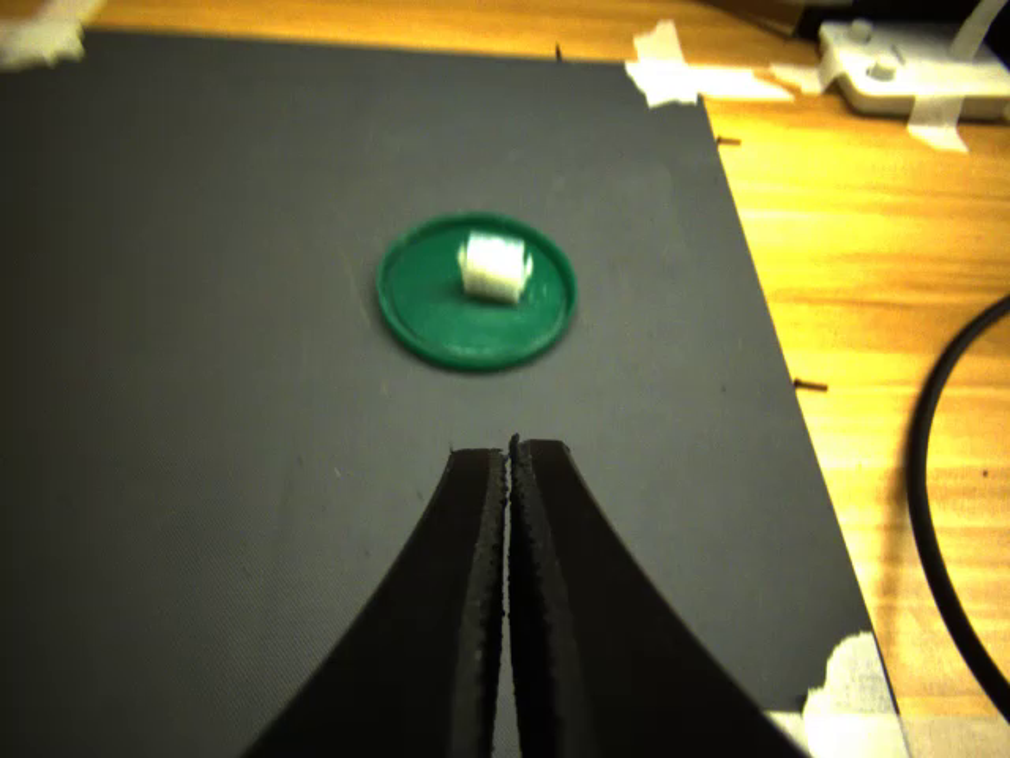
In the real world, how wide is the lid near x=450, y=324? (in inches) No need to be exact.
3 in
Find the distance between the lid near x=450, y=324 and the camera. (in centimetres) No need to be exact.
40 cm
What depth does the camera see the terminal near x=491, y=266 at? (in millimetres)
398 mm
